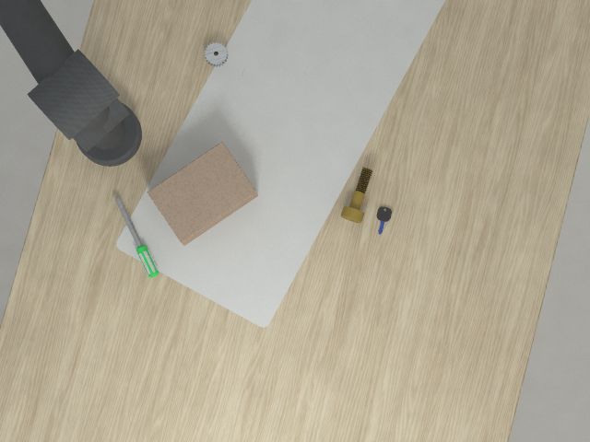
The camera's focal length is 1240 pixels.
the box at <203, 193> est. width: 0.12 m.
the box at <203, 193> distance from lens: 1.68 m.
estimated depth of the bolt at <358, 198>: 1.71 m.
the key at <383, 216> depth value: 1.73 m.
